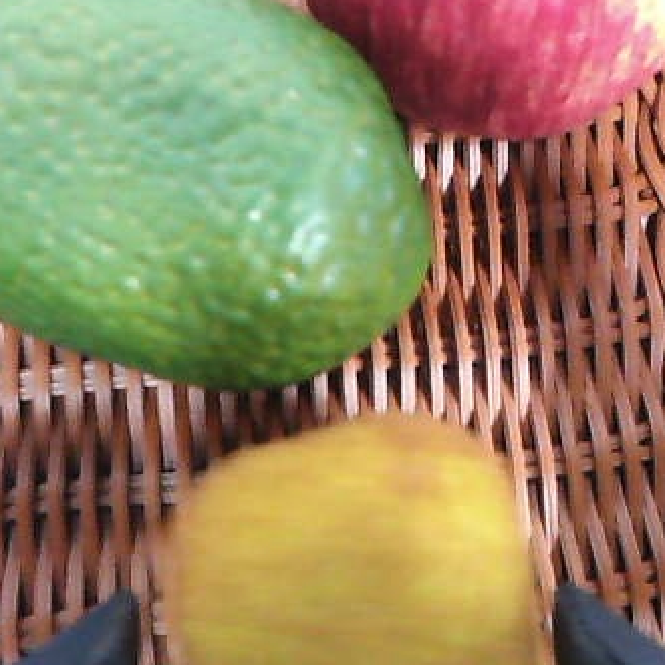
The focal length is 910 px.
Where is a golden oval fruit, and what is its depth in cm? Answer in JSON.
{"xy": [355, 645], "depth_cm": 10.9}
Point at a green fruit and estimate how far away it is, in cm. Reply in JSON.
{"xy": [144, 160], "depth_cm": 11.6}
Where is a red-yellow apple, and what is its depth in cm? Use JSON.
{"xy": [516, 1], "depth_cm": 11.9}
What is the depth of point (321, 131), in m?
0.119
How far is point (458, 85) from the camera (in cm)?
13.3
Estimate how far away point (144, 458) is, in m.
0.160
